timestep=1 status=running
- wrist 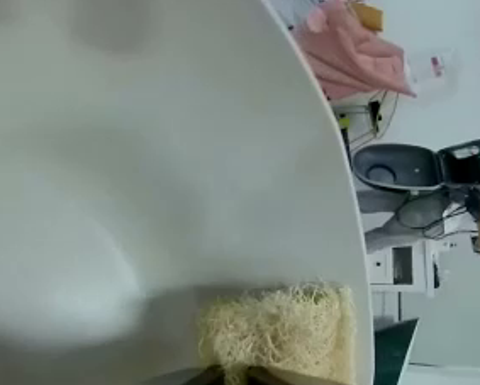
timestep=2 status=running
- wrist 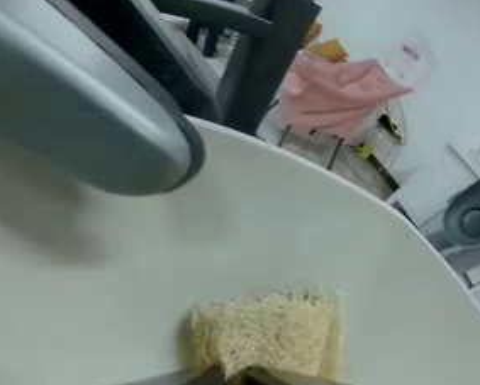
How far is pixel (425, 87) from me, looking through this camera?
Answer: Roughly 2.11 metres
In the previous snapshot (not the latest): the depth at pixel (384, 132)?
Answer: Roughly 2.38 metres
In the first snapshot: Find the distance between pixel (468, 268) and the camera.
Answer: Roughly 1.70 metres
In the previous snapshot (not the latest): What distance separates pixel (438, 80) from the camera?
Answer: Roughly 2.04 metres
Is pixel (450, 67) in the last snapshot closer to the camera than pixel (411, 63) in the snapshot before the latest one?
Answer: Yes
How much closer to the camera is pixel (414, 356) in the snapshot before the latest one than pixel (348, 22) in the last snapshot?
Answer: 0.97 metres
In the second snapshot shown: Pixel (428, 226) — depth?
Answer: Roughly 1.69 metres
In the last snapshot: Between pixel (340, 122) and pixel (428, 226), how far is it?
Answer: Roughly 1.03 metres
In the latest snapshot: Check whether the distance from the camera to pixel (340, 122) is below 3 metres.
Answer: Yes
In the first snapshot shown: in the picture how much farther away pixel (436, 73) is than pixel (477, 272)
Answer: Roughly 0.36 metres
